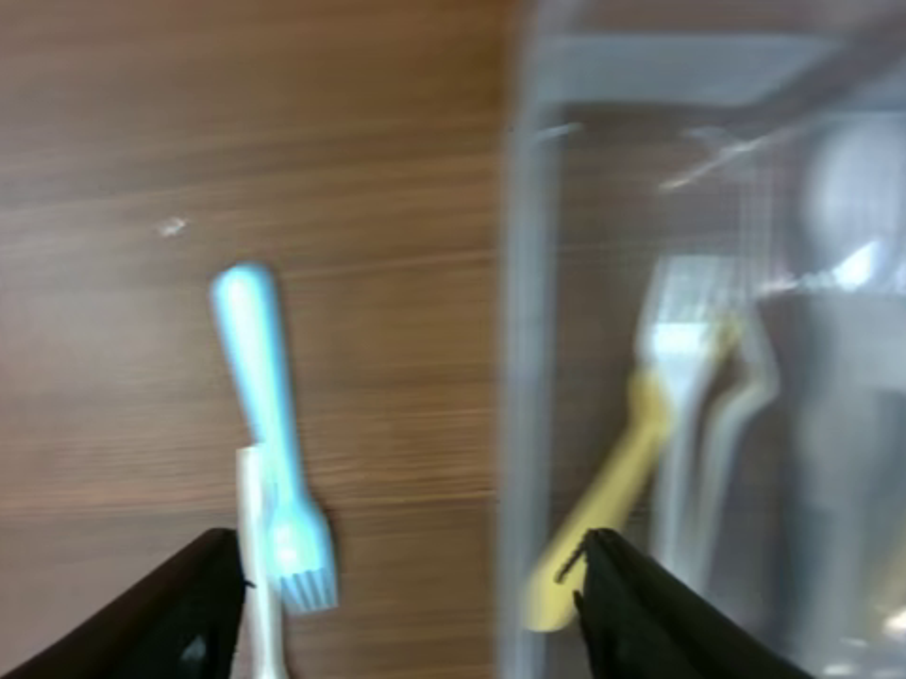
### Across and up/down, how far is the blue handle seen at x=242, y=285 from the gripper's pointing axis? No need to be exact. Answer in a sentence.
It's 8 cm to the left and 2 cm down in the gripper's frame.

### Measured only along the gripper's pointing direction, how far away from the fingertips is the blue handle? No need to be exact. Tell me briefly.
About 18 cm.

